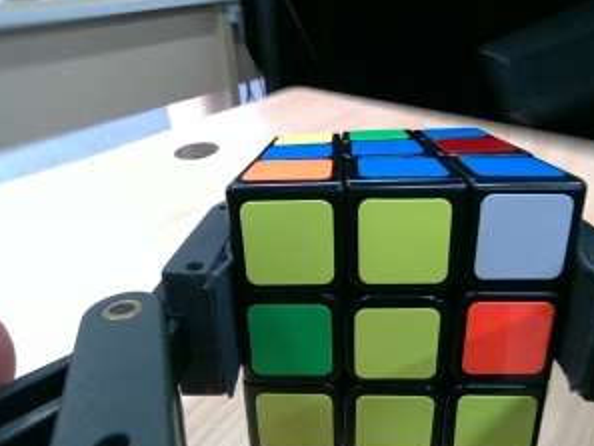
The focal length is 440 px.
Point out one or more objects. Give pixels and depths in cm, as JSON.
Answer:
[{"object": "cube", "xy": [399, 311], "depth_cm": 7.9}]

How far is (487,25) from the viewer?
1058 millimetres

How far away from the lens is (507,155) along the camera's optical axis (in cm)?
8.6

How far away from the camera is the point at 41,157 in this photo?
147.7 cm

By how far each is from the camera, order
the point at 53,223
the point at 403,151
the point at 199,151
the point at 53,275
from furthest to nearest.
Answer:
the point at 199,151, the point at 53,223, the point at 53,275, the point at 403,151

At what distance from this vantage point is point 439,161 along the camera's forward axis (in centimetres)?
8.4

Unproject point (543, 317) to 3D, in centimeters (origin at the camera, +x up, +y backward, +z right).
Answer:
(-1.7, -7.6, 4.5)

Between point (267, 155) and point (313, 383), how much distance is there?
0.157 ft

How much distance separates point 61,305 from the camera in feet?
0.943

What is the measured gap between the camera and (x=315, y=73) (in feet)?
5.117

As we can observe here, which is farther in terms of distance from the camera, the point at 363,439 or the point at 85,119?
the point at 85,119

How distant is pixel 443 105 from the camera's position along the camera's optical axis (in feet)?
4.071

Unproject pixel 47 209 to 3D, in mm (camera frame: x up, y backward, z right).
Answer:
(12, -399, -215)

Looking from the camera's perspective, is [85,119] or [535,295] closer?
[535,295]

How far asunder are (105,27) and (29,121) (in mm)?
389

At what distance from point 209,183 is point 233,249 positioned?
35.1 centimetres

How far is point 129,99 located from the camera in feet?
5.307

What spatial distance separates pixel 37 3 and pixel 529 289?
63.61 inches
